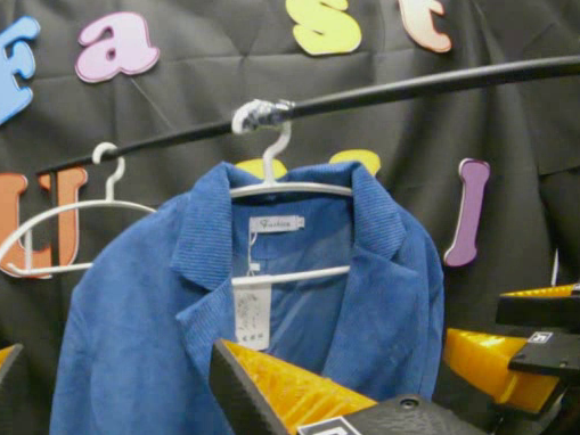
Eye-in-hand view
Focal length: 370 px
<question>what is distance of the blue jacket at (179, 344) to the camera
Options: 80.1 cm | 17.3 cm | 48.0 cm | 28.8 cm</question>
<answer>28.8 cm</answer>
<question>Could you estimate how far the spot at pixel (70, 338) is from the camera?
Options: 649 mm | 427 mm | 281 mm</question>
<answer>281 mm</answer>
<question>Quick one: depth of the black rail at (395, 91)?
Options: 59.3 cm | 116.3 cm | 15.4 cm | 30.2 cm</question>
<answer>30.2 cm</answer>
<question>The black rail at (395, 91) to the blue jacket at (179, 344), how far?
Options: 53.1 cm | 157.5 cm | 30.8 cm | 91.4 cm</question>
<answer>30.8 cm</answer>
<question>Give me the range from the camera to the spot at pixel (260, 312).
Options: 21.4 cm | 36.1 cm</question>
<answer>36.1 cm</answer>
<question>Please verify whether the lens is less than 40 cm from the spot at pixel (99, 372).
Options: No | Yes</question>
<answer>Yes</answer>
